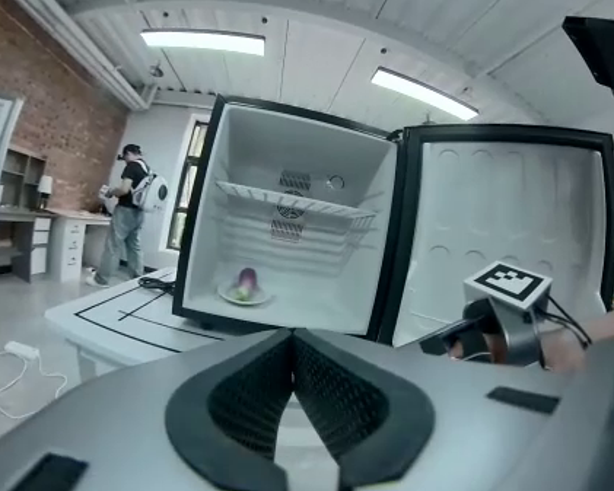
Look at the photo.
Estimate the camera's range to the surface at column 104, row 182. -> 250.1 centimetres
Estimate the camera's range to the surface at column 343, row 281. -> 60.6 centimetres
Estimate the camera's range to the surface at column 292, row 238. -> 63.1 centimetres
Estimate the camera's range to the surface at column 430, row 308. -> 36.4 centimetres
